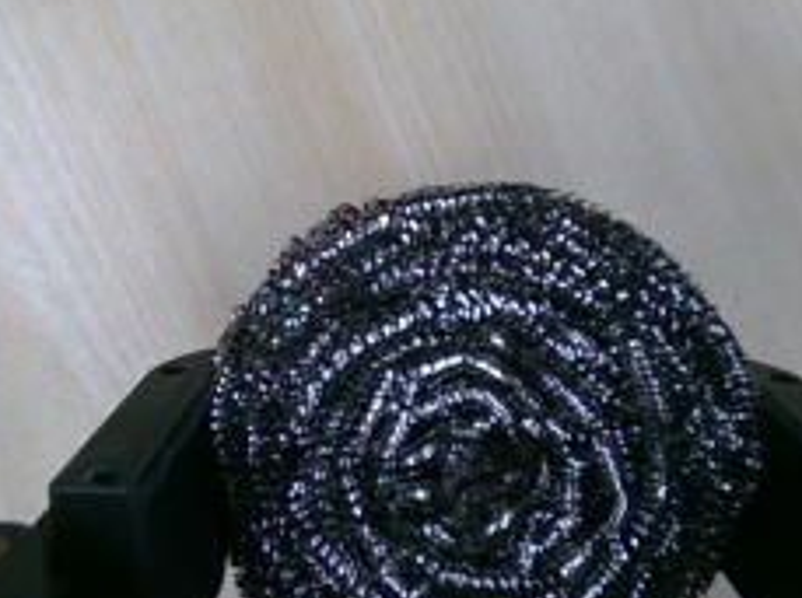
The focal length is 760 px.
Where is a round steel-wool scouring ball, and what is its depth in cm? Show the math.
Pixel: (481, 386)
Endpoints: (229, 326), (715, 568)
Apparent size = √((715 − 229)² + (568 − 326)²) = 543 px
True size ≈ 5.5 cm
Distance from the camera = focal length × true size / apparent size = 760 × 5.5 / 543 = 7.7 cm
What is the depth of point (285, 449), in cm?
7.4
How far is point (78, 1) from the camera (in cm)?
12.3
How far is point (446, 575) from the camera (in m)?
0.072
